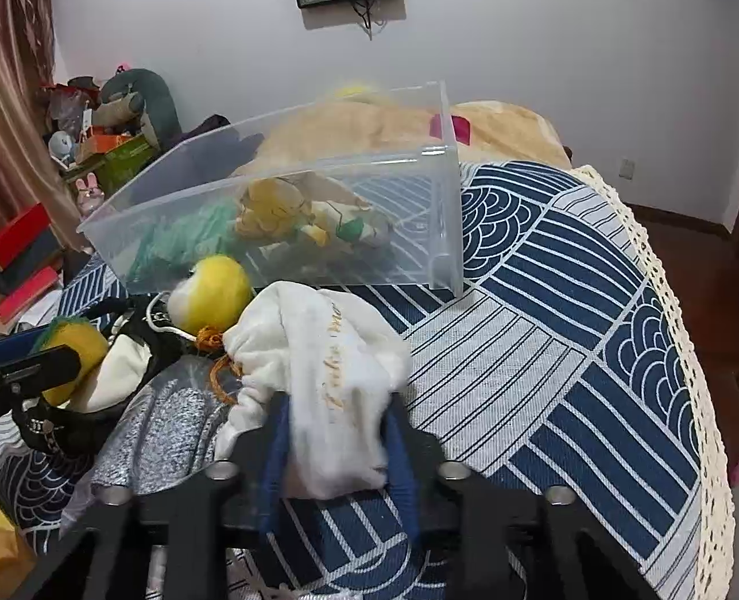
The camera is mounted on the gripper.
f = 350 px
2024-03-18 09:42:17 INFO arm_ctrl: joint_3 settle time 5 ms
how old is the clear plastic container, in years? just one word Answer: unknown
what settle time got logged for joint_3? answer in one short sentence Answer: the logged settle time for joint_3 was 5 ms.
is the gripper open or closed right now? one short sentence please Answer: it's open, with its two fingers apart on either side of some white fabric.
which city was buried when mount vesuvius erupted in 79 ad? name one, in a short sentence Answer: pompeii was buried by the eruption.
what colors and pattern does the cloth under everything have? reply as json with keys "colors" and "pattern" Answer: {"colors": ["navy blue", "white"], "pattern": "stripes and curved wave-like shapes"}
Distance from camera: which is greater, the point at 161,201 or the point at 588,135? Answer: The point at 588,135.
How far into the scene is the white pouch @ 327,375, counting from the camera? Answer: 10.7 cm.
